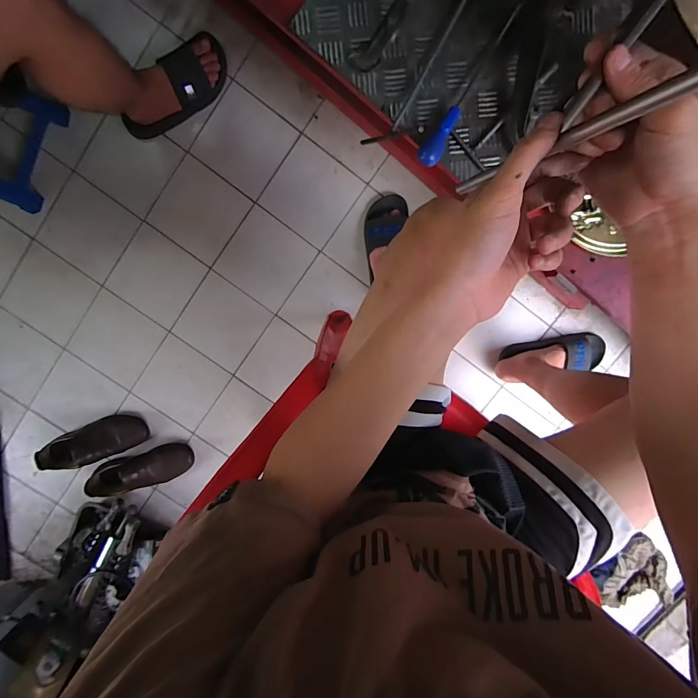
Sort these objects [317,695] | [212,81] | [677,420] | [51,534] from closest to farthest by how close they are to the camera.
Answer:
[317,695]
[677,420]
[212,81]
[51,534]

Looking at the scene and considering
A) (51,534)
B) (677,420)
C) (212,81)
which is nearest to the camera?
(677,420)

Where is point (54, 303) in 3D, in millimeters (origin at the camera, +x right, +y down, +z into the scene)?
(-753, -116, 952)

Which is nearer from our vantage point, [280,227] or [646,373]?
[646,373]

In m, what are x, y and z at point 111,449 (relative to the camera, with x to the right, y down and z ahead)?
(-0.616, 0.260, 0.966)

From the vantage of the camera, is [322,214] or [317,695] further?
[322,214]

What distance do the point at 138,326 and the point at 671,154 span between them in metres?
1.090

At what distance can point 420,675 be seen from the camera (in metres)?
0.201

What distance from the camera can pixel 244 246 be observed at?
0.935 metres

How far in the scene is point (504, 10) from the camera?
585 millimetres

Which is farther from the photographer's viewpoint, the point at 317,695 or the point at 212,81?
the point at 212,81

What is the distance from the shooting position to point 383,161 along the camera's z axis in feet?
2.990

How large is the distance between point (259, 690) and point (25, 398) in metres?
1.166

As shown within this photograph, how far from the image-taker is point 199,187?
91.3 cm

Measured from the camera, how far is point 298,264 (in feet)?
3.091

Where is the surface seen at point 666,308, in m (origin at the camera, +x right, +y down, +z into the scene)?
(0.234, -0.030, 0.275)

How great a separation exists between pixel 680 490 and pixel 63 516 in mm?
1363

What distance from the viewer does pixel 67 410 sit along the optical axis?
1.032 metres

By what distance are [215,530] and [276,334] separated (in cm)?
71.8

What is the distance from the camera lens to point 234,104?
88.6 centimetres

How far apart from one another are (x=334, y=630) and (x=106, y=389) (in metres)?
1.065

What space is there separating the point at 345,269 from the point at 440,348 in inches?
27.56

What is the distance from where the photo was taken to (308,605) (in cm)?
23.0
